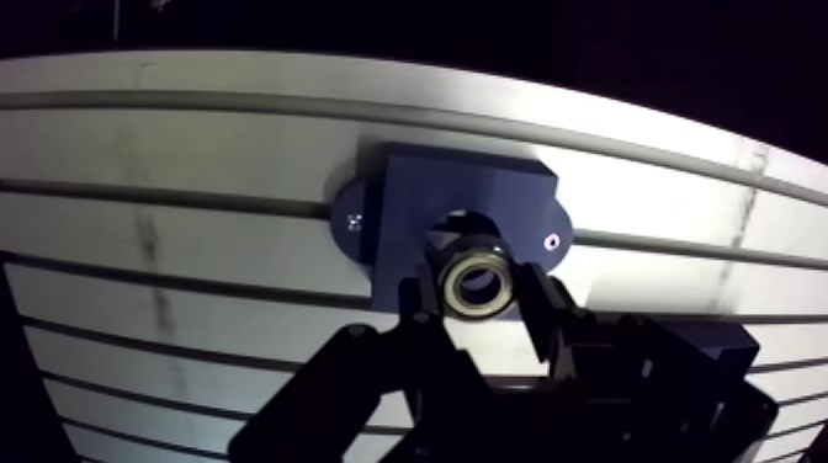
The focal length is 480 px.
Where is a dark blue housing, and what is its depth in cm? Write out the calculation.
Position in the image: (456, 203)
Opposite edges: (335, 243), (557, 183)
Size in pixels = sqrt((557 - 335)^2 + (243 - 183)^2) = 230 px
Real size ≈ 10.5 cm
Depth = focal length * real size / size in pixels = 480 * 10.5 / 230 = 21.9 cm
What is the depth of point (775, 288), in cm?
26.0
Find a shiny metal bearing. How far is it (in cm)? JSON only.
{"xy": [477, 282], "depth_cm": 18.4}
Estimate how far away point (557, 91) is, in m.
0.20
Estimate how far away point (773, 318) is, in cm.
27.9
